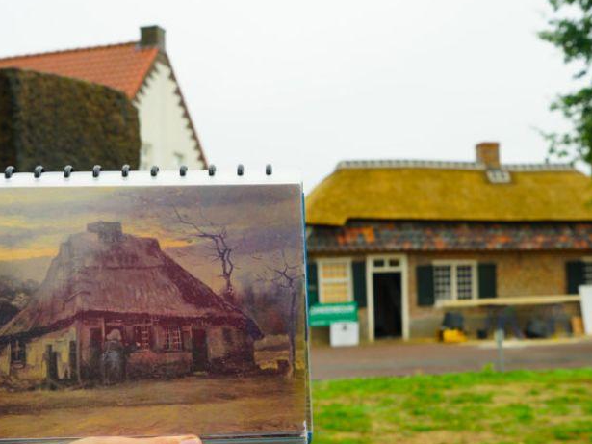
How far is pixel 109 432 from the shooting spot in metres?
1.44

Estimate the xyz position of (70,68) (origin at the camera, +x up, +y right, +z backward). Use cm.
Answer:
(429, -631, -2043)

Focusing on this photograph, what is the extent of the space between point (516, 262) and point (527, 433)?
16405mm

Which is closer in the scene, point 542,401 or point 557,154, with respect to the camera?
point 542,401

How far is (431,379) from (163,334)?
9.83 meters

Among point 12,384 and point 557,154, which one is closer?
point 12,384

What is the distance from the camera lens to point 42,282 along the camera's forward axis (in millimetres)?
1472

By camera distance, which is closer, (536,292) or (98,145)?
(98,145)

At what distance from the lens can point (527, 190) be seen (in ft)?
81.2

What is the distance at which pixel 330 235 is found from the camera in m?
21.1

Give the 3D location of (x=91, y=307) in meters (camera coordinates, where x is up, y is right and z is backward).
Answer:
(-0.17, -0.41, -1.47)

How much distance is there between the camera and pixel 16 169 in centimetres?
455

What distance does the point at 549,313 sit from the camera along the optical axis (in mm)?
21452

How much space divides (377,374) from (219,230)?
1184 cm

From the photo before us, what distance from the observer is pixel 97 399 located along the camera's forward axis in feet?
4.76

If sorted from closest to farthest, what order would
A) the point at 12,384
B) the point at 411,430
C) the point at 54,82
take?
the point at 12,384
the point at 54,82
the point at 411,430

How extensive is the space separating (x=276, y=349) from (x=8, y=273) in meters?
0.57

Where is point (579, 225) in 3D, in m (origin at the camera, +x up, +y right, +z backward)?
(-0.13, 9.13, -23.51)

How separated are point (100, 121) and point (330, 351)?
1436 cm

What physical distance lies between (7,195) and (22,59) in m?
20.6

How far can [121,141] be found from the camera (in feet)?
17.5

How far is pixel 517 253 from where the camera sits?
891 inches

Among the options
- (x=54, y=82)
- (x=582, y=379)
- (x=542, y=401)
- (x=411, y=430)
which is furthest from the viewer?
(x=582, y=379)
